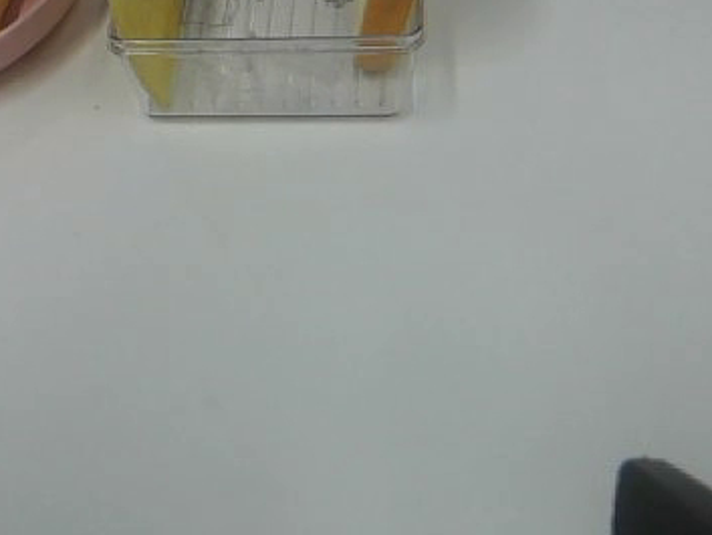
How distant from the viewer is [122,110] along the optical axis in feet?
1.490

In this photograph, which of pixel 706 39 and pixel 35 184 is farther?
pixel 706 39

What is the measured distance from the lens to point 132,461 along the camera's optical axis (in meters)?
0.353

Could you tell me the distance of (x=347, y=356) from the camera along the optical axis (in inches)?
14.87

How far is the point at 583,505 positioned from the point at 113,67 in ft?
0.939

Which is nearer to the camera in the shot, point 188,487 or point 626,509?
point 626,509

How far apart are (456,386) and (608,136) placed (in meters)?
0.139

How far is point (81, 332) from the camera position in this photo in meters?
0.384

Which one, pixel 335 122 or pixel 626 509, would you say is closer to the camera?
pixel 626 509

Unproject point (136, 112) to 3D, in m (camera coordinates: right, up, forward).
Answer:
(-0.100, 0.071, 0.453)

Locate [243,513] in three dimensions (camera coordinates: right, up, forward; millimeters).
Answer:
(-39, -84, 342)

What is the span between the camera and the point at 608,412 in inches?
14.32

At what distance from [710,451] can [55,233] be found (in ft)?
0.863

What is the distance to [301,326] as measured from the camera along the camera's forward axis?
385mm

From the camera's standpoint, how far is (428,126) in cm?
44.5

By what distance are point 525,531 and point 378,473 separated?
0.169 feet

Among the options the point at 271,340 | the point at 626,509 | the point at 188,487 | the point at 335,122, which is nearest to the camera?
the point at 626,509

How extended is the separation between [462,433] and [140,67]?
0.201 meters

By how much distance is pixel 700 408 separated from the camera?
14.37 inches

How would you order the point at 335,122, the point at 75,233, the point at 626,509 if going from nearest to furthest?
1. the point at 626,509
2. the point at 75,233
3. the point at 335,122

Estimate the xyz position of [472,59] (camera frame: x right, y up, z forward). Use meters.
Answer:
(0.053, 0.095, 0.468)

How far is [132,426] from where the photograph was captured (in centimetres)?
36.1

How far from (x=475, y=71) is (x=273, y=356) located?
0.561 feet
